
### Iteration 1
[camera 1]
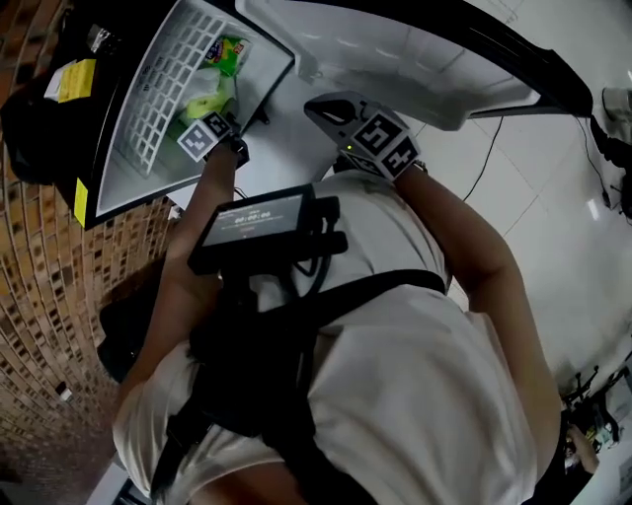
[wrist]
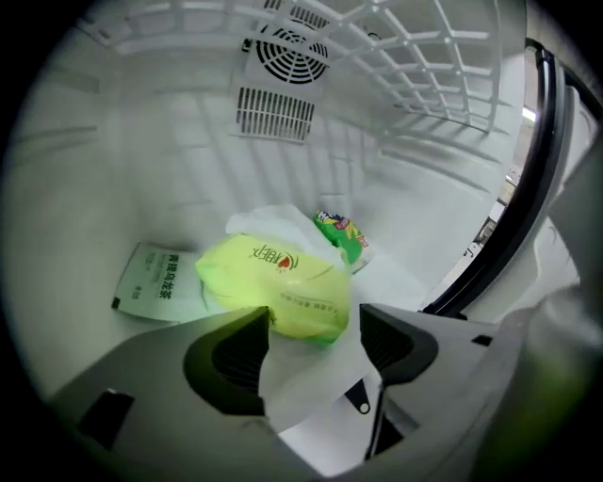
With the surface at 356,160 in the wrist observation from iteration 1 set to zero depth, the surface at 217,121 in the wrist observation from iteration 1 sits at -10 centimetres.
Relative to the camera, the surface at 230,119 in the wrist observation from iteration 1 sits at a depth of 10 centimetres.

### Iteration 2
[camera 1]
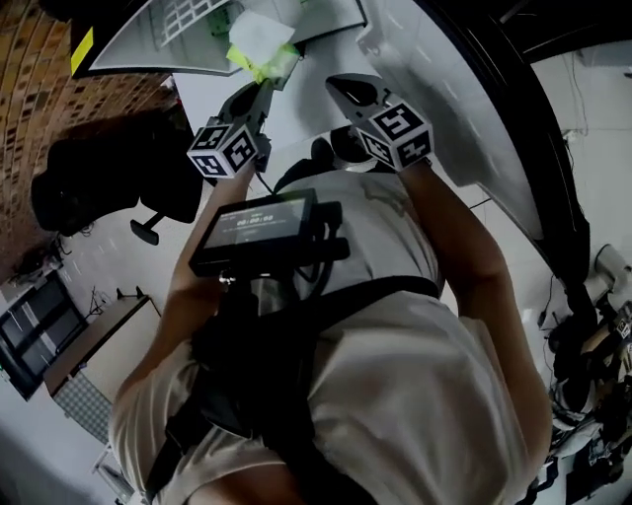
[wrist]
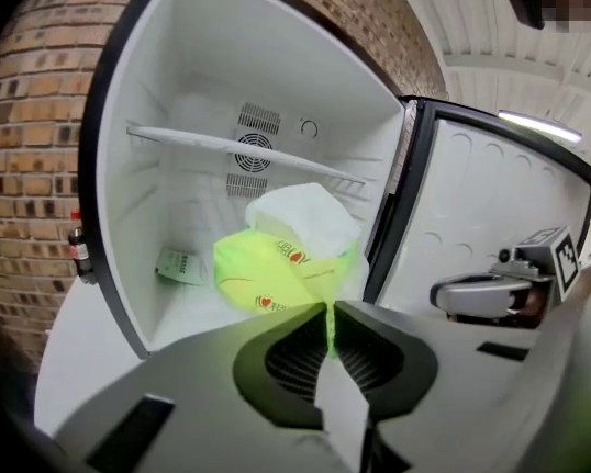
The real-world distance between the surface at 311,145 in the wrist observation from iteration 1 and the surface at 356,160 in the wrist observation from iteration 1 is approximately 8 centimetres.

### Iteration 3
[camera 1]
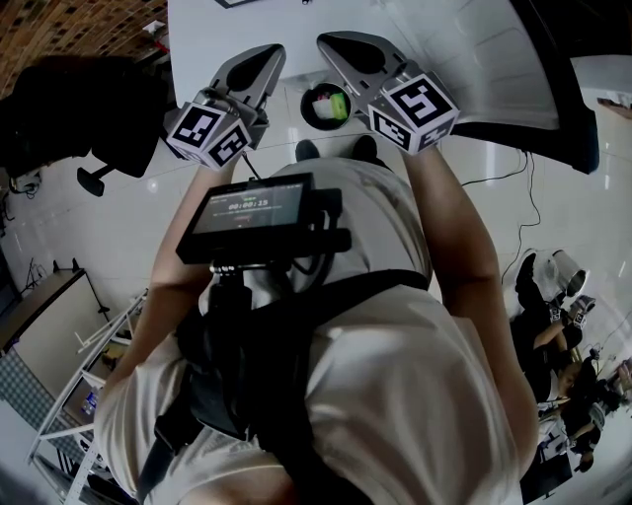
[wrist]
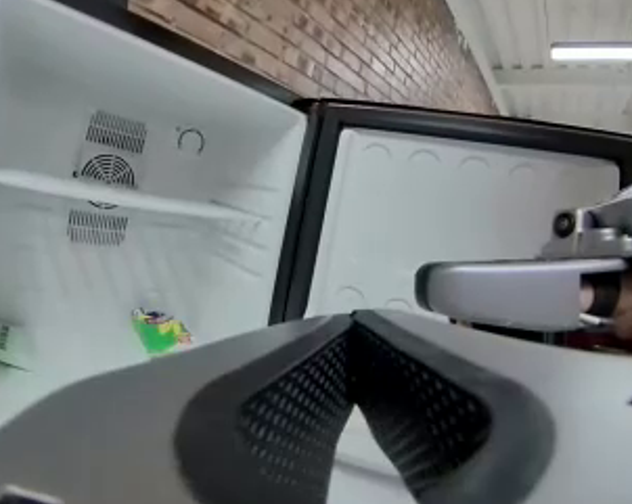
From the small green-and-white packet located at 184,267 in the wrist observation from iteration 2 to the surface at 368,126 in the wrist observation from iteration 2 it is 45 centimetres.
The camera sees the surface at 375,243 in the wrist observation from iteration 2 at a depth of 28 centimetres.
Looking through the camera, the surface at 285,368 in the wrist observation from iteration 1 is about 10 centimetres away.
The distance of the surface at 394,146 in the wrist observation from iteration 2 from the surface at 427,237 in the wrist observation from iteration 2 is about 17 centimetres.
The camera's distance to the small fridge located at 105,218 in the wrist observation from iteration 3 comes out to 43 centimetres.
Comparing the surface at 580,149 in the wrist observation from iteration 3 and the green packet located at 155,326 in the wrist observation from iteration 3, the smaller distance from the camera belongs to the surface at 580,149 in the wrist observation from iteration 3.
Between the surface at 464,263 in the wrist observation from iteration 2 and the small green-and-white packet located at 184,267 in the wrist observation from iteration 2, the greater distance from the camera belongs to the small green-and-white packet located at 184,267 in the wrist observation from iteration 2.
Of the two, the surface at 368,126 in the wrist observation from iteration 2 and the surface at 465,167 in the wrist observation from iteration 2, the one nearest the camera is the surface at 465,167 in the wrist observation from iteration 2.
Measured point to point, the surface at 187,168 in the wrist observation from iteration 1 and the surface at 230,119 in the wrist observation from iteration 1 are 6 centimetres apart.
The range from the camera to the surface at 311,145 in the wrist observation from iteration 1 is 15 centimetres.
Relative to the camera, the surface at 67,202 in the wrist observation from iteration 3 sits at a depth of 39 centimetres.
